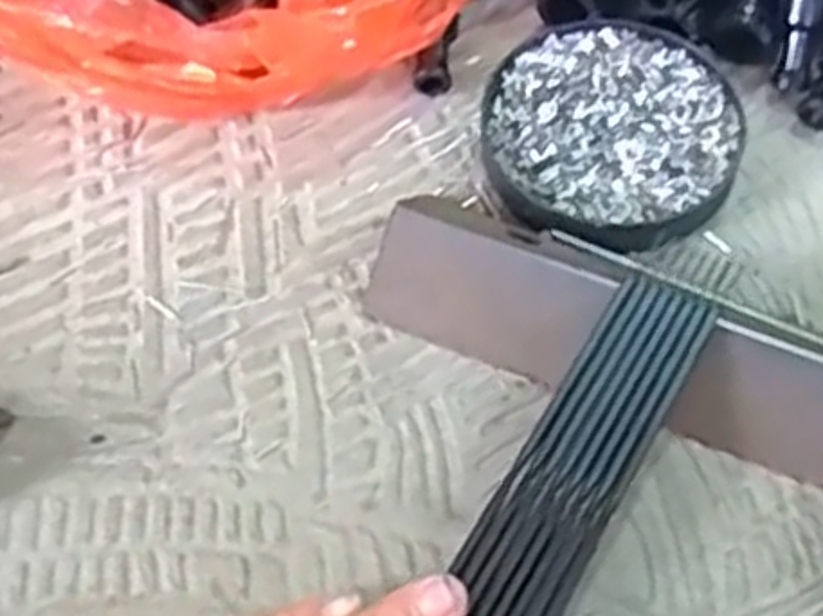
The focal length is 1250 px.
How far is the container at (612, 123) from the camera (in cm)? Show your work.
Opposite edges: (480, 136), (745, 136)
True span ≈ 8.5 cm
Span in the image = 745 − 480 = 265 px
Depth = focal length × true span / span in the image = 1250 × 8.5 / 265 = 40.1 cm
